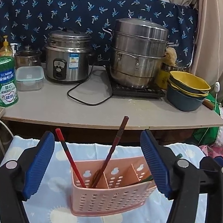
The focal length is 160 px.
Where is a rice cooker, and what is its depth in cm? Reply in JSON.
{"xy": [67, 59], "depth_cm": 76.7}
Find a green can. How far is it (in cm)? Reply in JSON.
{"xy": [2, 82], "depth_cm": 53.9}
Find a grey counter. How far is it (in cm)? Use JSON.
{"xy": [122, 111], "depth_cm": 67.0}
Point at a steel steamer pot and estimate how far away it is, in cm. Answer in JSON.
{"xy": [137, 54], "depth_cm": 68.8}
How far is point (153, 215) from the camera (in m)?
0.284
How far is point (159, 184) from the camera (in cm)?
7.6
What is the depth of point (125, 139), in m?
0.722
